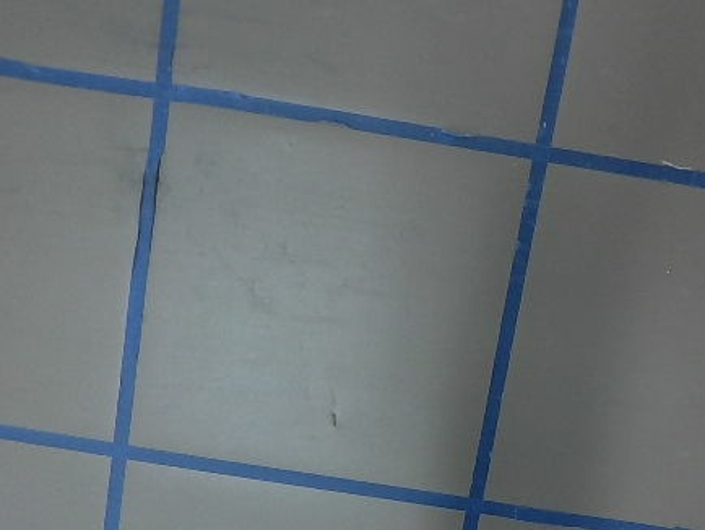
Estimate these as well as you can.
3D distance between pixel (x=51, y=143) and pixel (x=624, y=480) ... 433 millimetres
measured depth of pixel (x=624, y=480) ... 492 millimetres
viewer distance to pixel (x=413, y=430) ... 497 millimetres
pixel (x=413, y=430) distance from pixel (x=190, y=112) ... 250 millimetres
